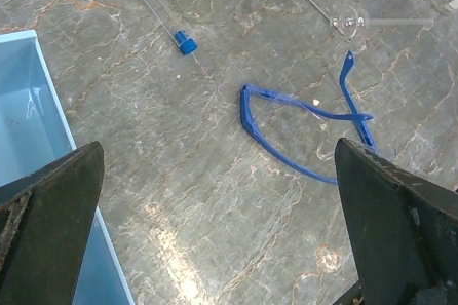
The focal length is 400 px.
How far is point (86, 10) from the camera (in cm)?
31.0
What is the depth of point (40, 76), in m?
0.224
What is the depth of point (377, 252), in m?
0.110
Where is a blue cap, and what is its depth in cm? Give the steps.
Position in the image: (187, 43)
Opposite edges: (177, 31), (191, 52)
Size in the image = √((191 − 177)² + (52 − 31)²) = 25 px
Actual size ≈ 2.0 cm
Depth = focal length × actual size / size in the image = 400 × 2.0 / 25 = 32.0 cm
